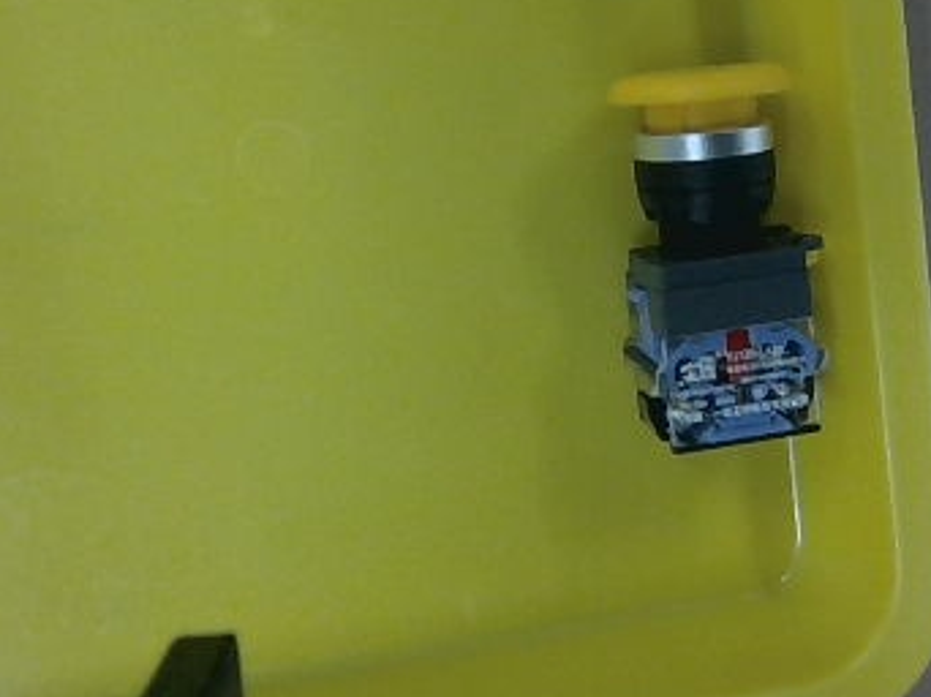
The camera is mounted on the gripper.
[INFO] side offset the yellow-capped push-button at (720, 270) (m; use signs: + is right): 0.03
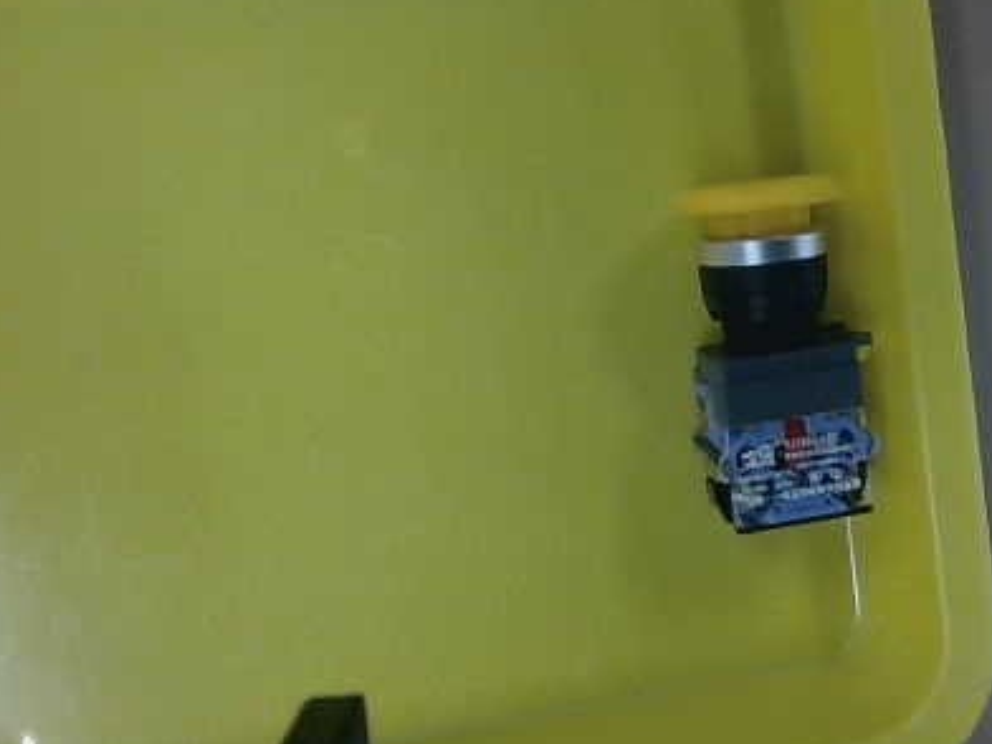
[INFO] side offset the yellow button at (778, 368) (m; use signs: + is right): 0.02
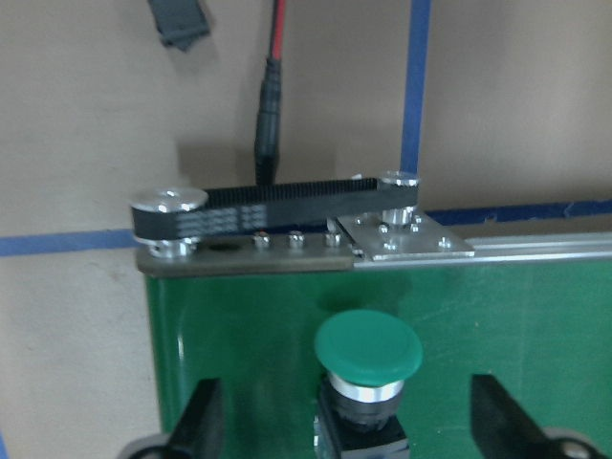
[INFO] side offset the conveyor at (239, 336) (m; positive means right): -0.04
